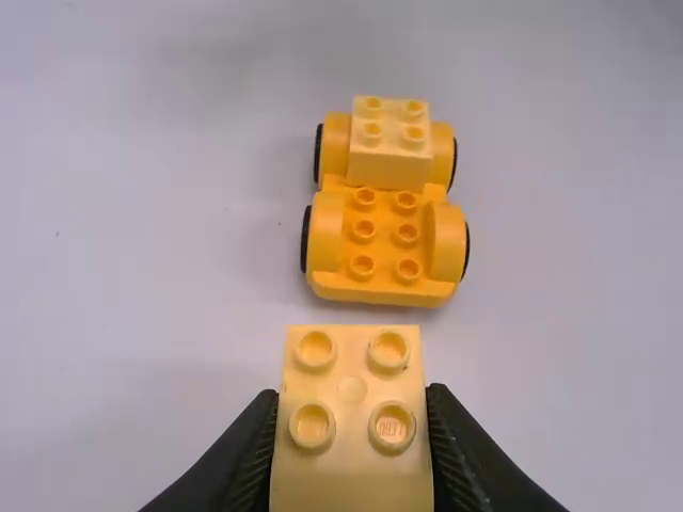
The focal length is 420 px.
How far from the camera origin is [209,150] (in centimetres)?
20.3

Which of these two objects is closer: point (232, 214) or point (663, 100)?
point (232, 214)

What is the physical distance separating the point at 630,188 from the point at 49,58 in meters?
0.324

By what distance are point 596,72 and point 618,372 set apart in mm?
208

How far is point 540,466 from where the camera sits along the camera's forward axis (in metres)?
0.135

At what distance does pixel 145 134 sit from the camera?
0.205m

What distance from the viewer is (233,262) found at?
0.169 m

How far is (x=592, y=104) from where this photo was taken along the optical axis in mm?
248

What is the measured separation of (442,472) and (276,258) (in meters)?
0.114

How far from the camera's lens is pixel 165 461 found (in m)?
0.128

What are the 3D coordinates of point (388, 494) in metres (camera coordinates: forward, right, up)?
(0.082, 0.008, -0.046)

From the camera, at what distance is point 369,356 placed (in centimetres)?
9.4

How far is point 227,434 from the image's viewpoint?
0.070m

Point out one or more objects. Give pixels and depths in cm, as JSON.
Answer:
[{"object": "free studs", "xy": [407, 234], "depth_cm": 15.8}, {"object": "yellow block", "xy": [353, 469], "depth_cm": 8.3}]

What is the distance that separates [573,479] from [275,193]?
15.8 centimetres

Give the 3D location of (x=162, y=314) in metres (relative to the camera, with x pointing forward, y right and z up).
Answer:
(0.154, -0.070, -0.020)

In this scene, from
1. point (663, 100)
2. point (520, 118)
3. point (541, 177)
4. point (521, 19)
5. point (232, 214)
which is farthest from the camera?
point (521, 19)

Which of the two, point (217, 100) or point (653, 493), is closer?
point (653, 493)
